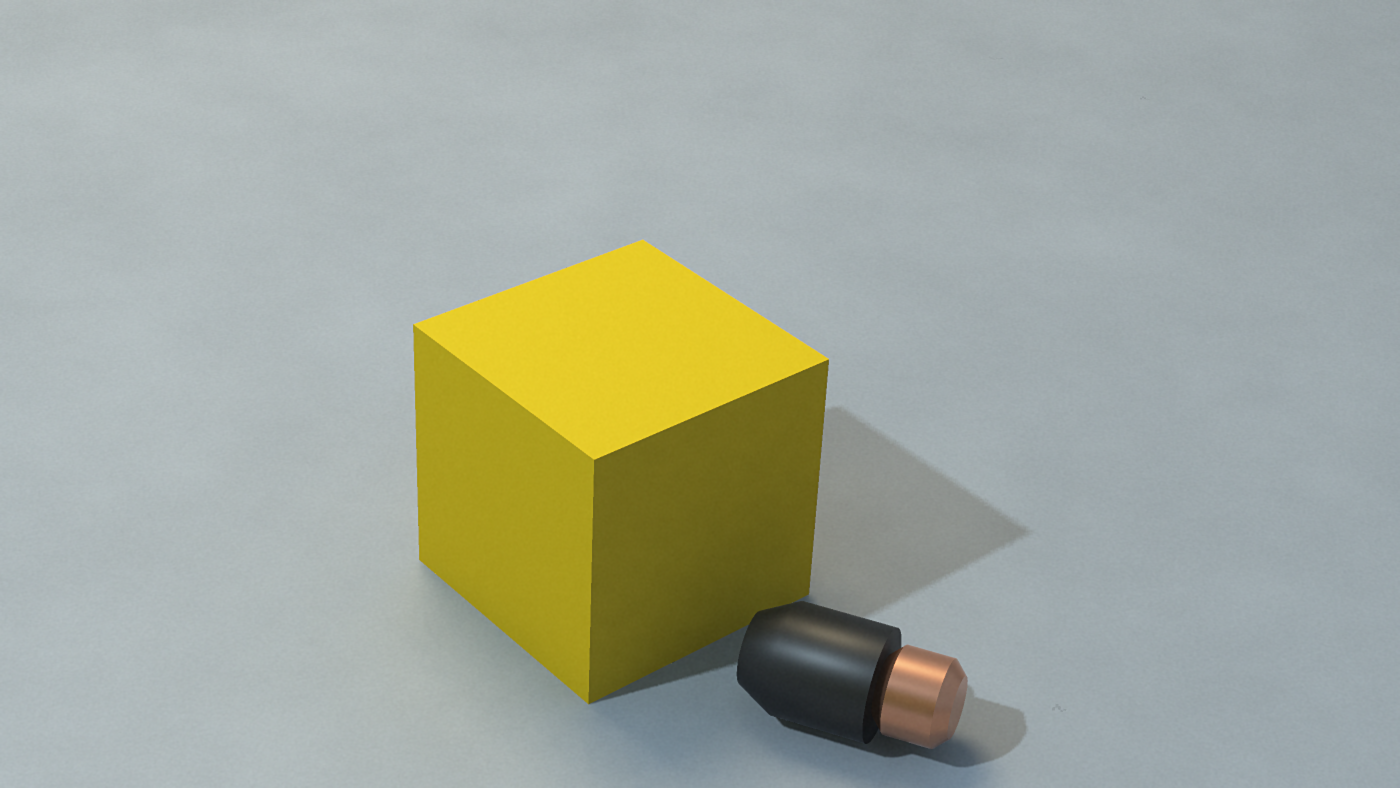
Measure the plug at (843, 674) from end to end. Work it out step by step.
Physical span: about 4.0 cm
Edge pixels: (741, 645), (962, 708)
Apparent span = sqrt((962 - 741)^2 + (708 - 645)^2) = 230 px
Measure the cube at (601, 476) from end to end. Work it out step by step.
Physical span: about 8.6 cm
Edge pixels: (419, 544), (825, 394)
Apparent span = sqrt((825 - 419)^2 + (544 - 394)^2) = 433 px
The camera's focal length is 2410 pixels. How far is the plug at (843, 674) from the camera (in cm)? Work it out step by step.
Depth = focal length * physical span / apparent span = 2410 * 4.0 / 230 = 41.9 cm
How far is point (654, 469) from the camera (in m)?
0.42
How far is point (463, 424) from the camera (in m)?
0.44
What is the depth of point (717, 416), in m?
0.42
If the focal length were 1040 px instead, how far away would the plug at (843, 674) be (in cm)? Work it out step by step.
Depth = focal length * physical span / apparent span = 1040 * 4.0 / 230 = 18.1 cm
